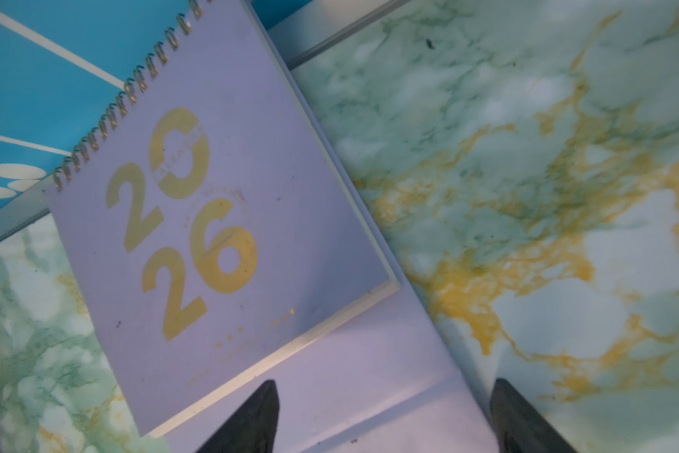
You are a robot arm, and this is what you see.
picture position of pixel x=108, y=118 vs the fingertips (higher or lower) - higher
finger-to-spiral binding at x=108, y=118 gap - 18.5 cm
